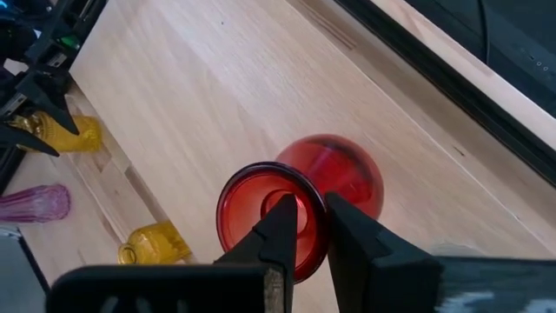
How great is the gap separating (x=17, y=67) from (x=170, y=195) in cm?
40.4

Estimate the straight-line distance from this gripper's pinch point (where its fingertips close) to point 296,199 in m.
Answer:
0.01

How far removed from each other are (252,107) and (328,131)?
0.203 ft

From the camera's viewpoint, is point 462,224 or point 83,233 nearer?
point 462,224

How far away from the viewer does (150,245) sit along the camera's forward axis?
351 millimetres

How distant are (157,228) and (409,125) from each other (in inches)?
13.35

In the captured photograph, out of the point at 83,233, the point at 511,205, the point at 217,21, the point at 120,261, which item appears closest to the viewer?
the point at 217,21

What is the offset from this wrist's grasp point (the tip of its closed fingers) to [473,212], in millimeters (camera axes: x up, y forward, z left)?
(-13, 53, -99)

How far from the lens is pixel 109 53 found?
0.893 feet

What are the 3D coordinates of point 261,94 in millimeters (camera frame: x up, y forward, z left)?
(48, 212, 16)

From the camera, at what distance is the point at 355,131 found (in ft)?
0.61

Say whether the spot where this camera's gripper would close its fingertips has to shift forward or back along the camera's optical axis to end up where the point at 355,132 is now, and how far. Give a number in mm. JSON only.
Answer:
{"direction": "forward", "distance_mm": 78}

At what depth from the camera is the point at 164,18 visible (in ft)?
0.80

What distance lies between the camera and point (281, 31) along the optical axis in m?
0.20

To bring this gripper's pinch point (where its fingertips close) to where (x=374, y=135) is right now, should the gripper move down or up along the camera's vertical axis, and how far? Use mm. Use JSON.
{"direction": "up", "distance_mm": 33}

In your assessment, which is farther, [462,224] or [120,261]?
[120,261]

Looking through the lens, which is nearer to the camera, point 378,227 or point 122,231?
point 378,227

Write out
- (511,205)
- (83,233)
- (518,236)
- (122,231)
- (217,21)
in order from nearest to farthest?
1. (518,236)
2. (217,21)
3. (511,205)
4. (122,231)
5. (83,233)

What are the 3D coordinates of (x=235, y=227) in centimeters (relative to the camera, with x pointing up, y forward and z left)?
(-2.6, 10.6, 1.8)

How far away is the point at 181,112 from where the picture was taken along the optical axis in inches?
9.50

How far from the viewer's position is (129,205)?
1.555ft

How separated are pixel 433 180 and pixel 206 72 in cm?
18.4

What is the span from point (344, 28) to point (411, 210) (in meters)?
0.24

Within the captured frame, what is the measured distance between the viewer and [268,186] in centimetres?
10.3

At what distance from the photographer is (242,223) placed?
10.7 cm

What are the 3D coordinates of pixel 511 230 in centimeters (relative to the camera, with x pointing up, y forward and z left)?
(-4.0, 15.5, -12.6)
